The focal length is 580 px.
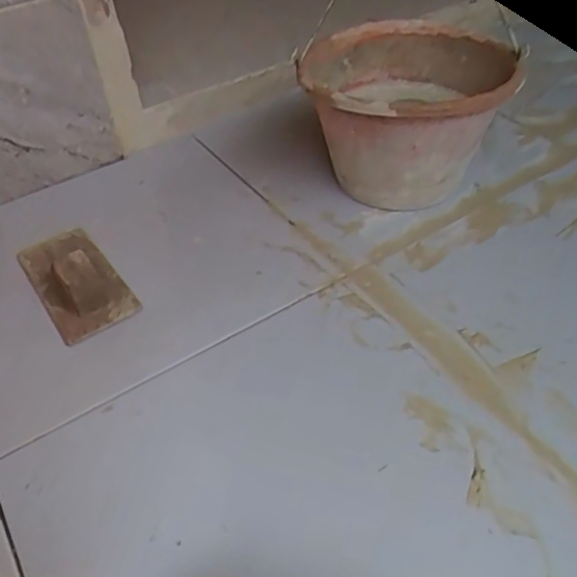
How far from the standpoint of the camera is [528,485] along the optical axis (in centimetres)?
46.8

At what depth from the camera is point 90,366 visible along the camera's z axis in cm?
56.6

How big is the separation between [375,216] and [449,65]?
210 millimetres

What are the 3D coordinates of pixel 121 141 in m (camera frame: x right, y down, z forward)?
(-0.238, -0.210, 0.834)

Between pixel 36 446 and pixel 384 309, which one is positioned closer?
pixel 36 446

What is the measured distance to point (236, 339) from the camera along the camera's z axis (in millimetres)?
585

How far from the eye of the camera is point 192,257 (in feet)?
2.344

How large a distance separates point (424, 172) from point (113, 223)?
0.400 meters

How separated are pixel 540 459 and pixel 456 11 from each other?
806mm

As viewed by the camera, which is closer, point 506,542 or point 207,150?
point 506,542

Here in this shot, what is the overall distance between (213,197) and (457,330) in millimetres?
381

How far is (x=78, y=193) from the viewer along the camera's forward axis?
2.612 feet

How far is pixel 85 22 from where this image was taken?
0.729 m

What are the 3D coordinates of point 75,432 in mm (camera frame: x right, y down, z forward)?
(-192, 129, 525)

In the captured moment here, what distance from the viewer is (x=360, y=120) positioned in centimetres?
61.3

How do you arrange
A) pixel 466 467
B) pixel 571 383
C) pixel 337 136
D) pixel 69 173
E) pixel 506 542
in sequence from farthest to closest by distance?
pixel 69 173 → pixel 337 136 → pixel 571 383 → pixel 466 467 → pixel 506 542

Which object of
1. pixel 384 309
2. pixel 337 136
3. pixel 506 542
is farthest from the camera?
pixel 337 136

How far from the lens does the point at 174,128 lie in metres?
0.869

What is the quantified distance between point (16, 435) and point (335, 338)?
308mm

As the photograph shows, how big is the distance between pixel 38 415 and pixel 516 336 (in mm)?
460

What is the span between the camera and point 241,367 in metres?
0.562

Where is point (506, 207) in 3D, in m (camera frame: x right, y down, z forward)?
(0.259, -0.097, 0.693)
